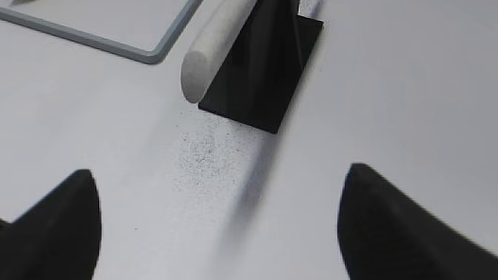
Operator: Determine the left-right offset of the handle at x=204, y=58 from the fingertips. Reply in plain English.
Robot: Measured sideways from the fingers, the position of the handle at x=204, y=58 is 0.3 inches to the left.
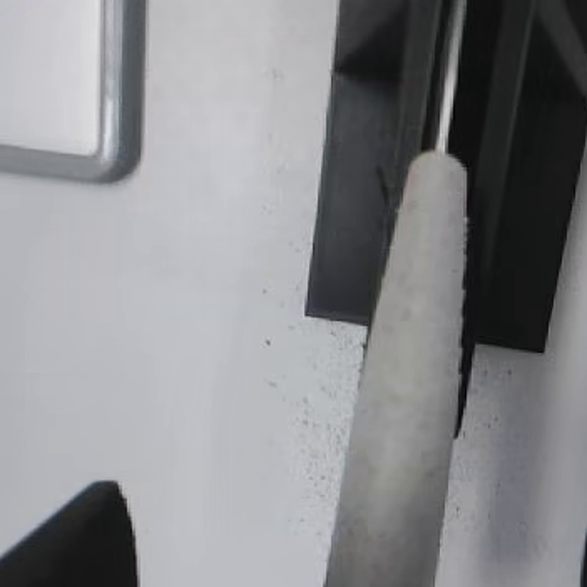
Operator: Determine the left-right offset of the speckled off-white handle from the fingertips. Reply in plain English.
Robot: Measured sideways from the fingers, the position of the speckled off-white handle is 0.2 inches to the right.
